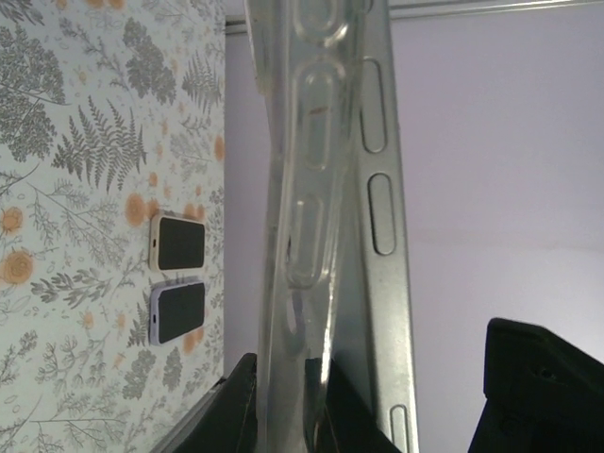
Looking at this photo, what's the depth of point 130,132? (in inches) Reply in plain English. It's roughly 18.5 inches from the lens.
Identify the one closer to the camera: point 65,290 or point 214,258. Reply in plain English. It looks like point 65,290 is nearer.
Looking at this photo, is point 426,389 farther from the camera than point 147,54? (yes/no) yes
